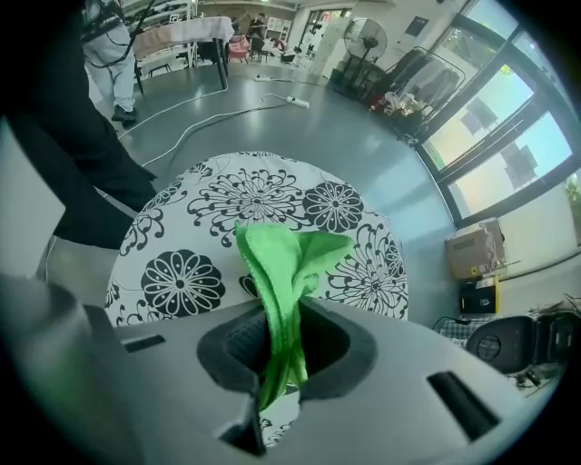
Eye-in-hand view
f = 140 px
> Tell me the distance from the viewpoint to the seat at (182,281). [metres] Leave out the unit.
0.113
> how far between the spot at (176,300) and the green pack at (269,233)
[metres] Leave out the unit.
not in this picture
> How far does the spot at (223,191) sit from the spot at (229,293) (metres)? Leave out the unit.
0.118
